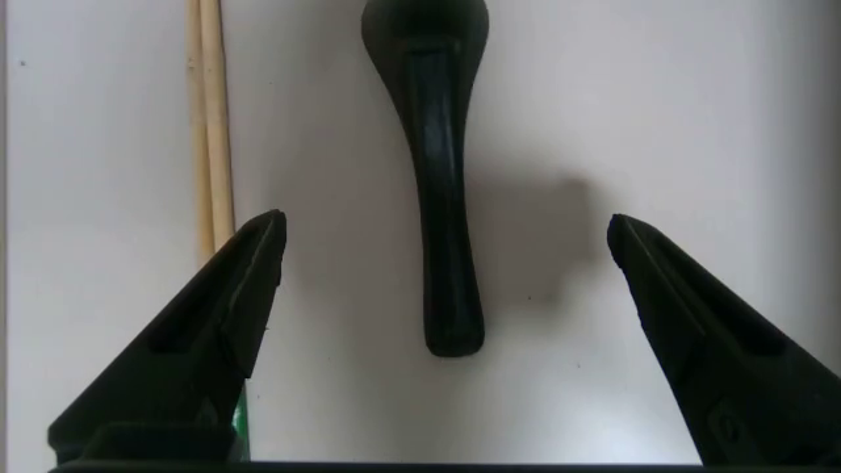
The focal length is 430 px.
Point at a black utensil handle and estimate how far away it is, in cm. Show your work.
Position in the image: (454, 321)
Opposite edges: (423, 42), (457, 355)
Span in pixels = √((457 − 423)² + (355 − 42)²) = 315 px
Physical span ≈ 11.8 cm
Distance from the camera = focal length × physical span ÷ span in pixels = 430 × 11.8 ÷ 315 = 16.1 cm
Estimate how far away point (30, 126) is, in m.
0.19
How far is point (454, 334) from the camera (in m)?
0.17
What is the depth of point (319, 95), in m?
0.18
